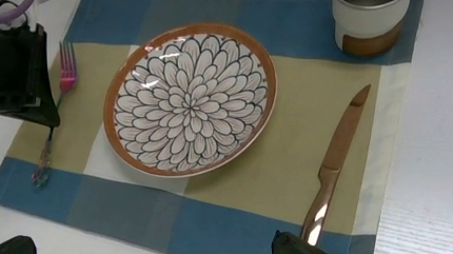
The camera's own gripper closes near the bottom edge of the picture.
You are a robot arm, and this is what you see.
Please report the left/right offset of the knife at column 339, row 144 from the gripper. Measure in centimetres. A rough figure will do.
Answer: 18 to the right
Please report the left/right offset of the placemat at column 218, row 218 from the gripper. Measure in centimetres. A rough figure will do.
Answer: 6 to the right
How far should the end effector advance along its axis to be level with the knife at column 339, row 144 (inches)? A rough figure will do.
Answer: 9
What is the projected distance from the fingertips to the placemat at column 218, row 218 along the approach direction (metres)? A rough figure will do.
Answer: 0.18
